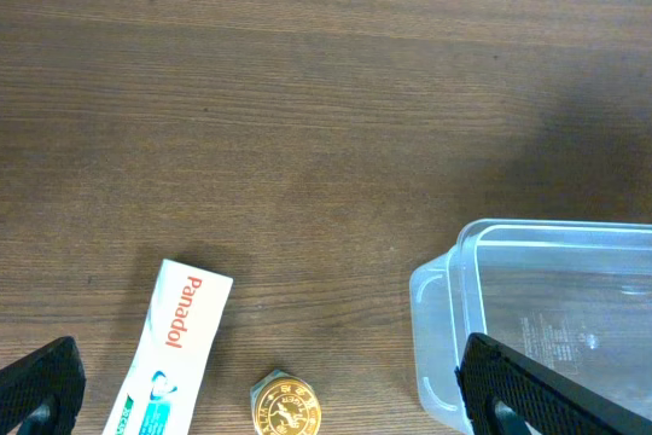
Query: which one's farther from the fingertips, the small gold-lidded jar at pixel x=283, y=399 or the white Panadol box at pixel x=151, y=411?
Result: white Panadol box
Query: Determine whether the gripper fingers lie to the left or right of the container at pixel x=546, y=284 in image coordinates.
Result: left
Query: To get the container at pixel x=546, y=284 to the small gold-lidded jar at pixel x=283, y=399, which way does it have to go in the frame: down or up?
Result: down
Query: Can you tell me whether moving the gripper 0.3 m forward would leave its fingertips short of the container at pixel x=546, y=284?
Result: no
